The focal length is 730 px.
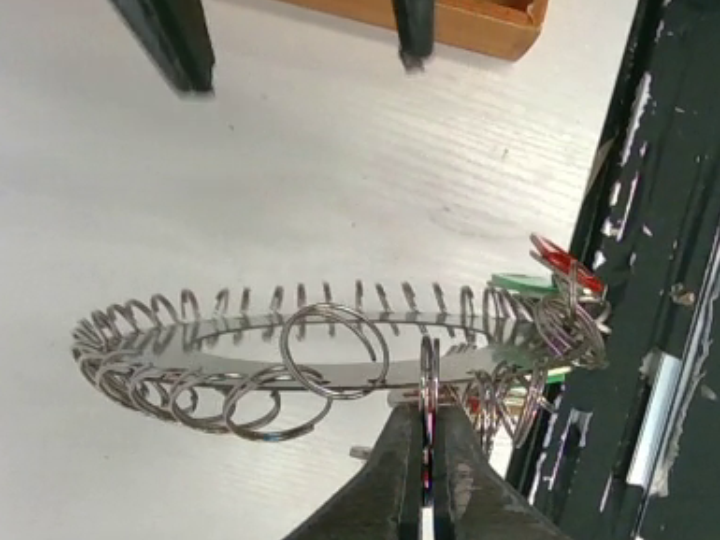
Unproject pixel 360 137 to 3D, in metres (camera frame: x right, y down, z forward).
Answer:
(0.001, -0.063, 0.354)

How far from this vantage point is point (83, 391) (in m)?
0.354

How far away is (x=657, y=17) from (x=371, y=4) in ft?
0.470

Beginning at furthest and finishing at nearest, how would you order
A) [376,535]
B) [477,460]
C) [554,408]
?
[554,408]
[477,460]
[376,535]

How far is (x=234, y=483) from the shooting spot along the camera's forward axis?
1.170 feet

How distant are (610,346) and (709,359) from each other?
2.08 inches

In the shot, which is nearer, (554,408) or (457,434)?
(457,434)

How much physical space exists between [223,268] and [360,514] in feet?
0.904

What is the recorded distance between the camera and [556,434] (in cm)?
35.6

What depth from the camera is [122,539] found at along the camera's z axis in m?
0.356

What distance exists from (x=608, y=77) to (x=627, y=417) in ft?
0.560

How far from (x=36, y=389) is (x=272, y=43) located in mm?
195

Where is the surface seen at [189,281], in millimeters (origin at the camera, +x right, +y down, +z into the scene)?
(-79, 6, 354)

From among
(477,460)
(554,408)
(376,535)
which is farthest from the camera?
(554,408)

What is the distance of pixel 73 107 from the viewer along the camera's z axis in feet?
1.155

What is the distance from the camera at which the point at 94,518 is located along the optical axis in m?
0.356

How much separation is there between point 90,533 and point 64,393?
0.069 meters

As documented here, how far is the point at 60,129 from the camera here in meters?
0.352

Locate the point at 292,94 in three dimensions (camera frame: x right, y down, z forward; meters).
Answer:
(-0.031, -0.082, 0.353)

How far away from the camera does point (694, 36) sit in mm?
351

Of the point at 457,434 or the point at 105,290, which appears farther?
the point at 105,290

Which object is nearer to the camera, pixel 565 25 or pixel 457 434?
pixel 457 434

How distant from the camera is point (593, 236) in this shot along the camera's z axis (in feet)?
1.165
